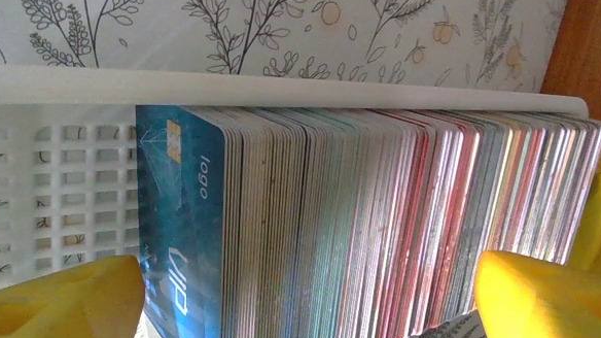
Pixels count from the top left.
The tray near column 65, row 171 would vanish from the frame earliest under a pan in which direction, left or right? Right
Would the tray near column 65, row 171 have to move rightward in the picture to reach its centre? Yes
